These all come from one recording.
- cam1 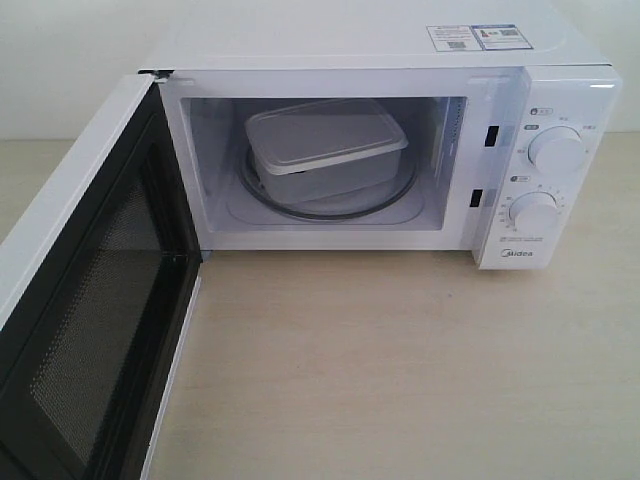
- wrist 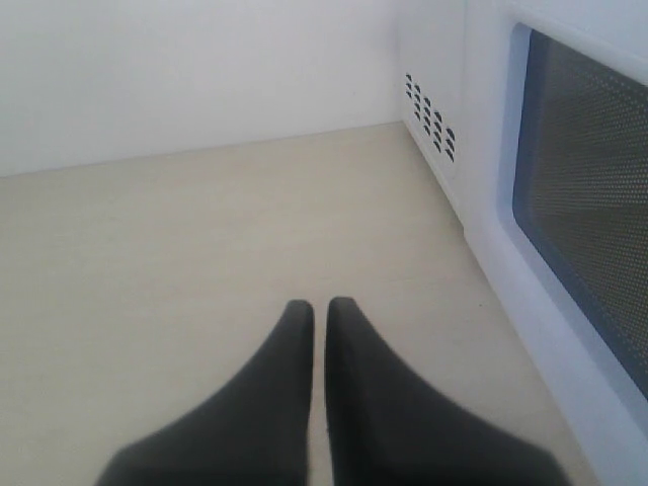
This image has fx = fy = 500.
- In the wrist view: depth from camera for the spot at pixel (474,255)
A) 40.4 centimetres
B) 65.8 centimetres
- A) 40.4 centimetres
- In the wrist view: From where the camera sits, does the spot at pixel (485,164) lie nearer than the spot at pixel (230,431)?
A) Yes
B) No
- B) No
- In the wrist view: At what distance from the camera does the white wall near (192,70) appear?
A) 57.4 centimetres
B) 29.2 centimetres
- A) 57.4 centimetres
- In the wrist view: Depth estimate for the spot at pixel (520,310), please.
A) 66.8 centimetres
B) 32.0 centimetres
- B) 32.0 centimetres
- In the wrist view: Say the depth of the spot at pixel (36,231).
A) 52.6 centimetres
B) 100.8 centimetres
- A) 52.6 centimetres
